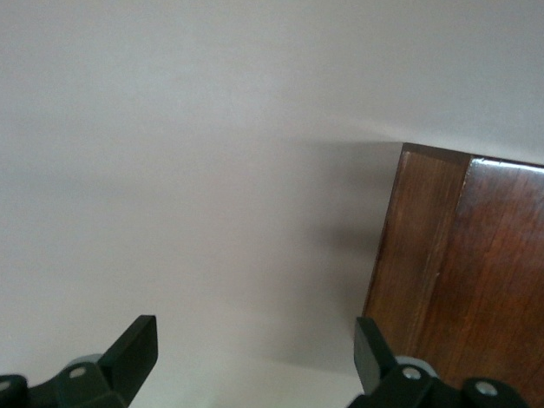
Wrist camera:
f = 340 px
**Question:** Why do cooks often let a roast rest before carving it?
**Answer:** Resting helps the meat keep its juices when it is cut.

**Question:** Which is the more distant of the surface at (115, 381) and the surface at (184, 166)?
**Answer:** The surface at (184, 166).

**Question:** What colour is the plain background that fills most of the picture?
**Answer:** It is a pale greyish white.

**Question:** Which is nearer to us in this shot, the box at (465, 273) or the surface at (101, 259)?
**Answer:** The box at (465, 273).

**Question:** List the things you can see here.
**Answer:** Glossy brown wooden box, two black gripper jaws, pale surface

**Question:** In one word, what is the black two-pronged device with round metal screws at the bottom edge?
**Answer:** Gripper

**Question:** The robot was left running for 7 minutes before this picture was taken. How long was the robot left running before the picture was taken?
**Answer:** It was left running for 7 minutes.

